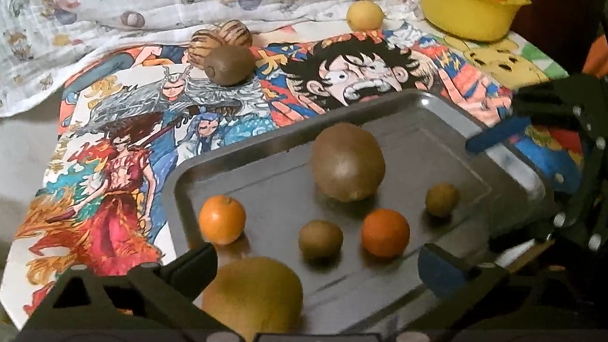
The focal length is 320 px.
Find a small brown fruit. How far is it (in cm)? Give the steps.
Pixel: (442, 196)
Edge pixels: (431, 215), (451, 184)
Apparent span = √((451 − 431)² + (215 − 184)²) = 37 px
Physical span ≈ 2.8 cm
Distance = focal length × physical span ÷ apparent span = 320 × 2.8 ÷ 37 = 24.2 cm
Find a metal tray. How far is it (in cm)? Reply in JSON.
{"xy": [420, 130], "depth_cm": 31.9}
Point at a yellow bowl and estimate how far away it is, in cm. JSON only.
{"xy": [471, 15], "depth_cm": 43.7}
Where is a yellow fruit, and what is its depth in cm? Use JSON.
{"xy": [364, 15], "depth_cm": 45.7}
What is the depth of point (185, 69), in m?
0.403
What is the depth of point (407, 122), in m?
0.328
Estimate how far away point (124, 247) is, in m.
0.215
